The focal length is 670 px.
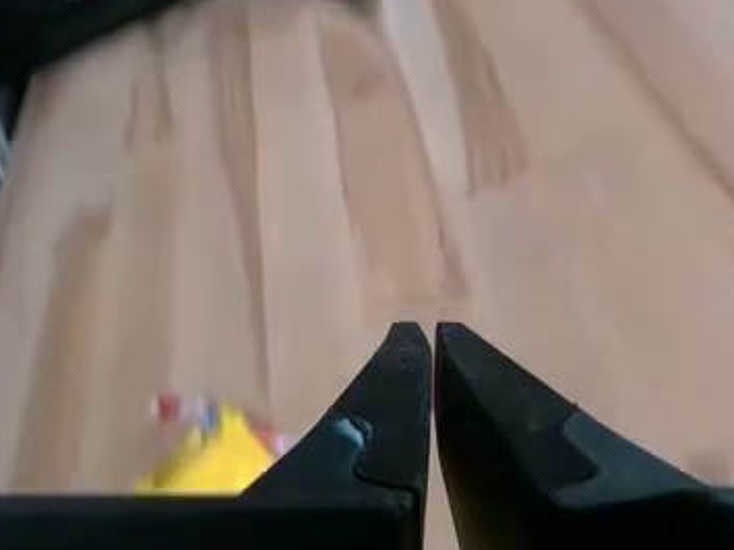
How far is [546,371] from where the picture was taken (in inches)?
9.01

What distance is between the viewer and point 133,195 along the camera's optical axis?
0.376 m

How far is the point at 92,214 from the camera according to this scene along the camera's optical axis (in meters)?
0.382

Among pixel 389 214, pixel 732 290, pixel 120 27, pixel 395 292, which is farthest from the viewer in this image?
pixel 120 27

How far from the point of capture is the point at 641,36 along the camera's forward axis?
0.299 m

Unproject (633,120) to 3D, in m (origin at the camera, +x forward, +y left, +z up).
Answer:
(0.274, -0.110, 0.064)

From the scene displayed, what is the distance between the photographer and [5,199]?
0.427 m

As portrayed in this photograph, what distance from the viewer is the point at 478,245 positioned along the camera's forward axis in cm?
26.9

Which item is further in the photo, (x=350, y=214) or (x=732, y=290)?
(x=350, y=214)

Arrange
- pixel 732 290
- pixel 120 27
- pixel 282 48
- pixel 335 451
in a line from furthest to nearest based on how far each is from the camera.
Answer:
pixel 120 27 > pixel 282 48 > pixel 732 290 > pixel 335 451

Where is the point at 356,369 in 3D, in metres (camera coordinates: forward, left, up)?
(0.258, 0.004, -0.035)

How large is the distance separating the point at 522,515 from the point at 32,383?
0.308 meters

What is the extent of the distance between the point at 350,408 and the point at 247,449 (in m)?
0.176

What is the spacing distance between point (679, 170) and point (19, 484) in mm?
296

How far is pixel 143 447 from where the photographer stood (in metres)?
0.274

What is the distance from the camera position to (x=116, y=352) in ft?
1.020

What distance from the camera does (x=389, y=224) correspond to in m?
0.292

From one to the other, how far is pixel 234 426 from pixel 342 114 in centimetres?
17.4

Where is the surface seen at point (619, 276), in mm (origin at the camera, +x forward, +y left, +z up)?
(238, -90, 0)

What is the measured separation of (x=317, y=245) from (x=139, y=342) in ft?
0.303

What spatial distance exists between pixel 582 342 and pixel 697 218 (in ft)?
0.208

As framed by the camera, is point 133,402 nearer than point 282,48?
Yes

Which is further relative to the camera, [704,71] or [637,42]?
[637,42]
